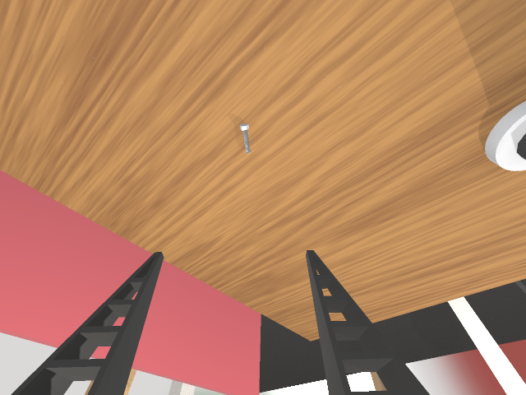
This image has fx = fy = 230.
Distance from camera: which is greater, the spot at pixel (496, 360) or the bolt at pixel (244, 129)? -> Measured from the camera, the farther of the spot at pixel (496, 360) and the bolt at pixel (244, 129) is the spot at pixel (496, 360).
Find the difference in distance from the camera, the spot at pixel (396, 139) versus the spot at pixel (104, 5). -> Depth-wise, the spot at pixel (396, 139) exceeds the spot at pixel (104, 5) by 2.9 in.
Work out how far the spot at pixel (182, 134) is from the spot at pixel (427, 306). -> Going straight from the spot at pixel (182, 134) to the spot at pixel (427, 306) covers 25.2 in.
Give the depth of the spot at pixel (258, 268) relative to the camera. -> In camera coordinates, the spot at pixel (258, 268) has a depth of 17.8 in.
Tell me the distance from the viewpoint to the spot at pixel (182, 134). -> The spot at pixel (182, 134) lies at roughly 11.1 in from the camera.
